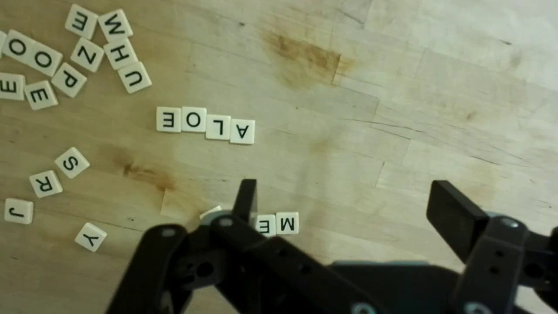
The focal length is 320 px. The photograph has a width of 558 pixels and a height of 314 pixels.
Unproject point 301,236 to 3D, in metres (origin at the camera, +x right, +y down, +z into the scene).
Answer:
(0.017, 0.066, 0.271)

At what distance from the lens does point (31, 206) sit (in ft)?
0.828

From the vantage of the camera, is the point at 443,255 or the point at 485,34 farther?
the point at 443,255

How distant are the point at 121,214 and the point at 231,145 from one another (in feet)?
0.351

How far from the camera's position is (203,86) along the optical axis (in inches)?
9.63

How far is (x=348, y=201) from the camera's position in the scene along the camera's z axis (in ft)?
0.877

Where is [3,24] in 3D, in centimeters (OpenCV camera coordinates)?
(-19.9, -9.6, 23.0)

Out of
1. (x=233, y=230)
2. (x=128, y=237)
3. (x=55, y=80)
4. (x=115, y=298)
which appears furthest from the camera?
(x=128, y=237)

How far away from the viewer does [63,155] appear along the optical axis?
0.805 feet

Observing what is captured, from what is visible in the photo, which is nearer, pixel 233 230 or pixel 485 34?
pixel 233 230

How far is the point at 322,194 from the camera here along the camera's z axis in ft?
0.869

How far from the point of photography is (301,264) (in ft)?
0.284

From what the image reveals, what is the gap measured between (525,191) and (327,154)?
174 millimetres

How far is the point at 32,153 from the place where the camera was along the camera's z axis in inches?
9.75

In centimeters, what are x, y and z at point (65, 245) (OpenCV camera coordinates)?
(-17.7, 7.1, 26.3)

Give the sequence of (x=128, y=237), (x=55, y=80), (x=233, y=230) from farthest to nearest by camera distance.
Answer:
(x=128, y=237) > (x=55, y=80) > (x=233, y=230)

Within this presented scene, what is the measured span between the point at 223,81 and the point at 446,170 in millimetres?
195

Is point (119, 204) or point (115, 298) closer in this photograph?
point (115, 298)

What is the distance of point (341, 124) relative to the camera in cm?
25.5

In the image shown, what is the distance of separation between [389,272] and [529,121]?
248 mm

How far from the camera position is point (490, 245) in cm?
9.4

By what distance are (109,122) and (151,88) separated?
0.140ft

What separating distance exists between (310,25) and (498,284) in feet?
0.691
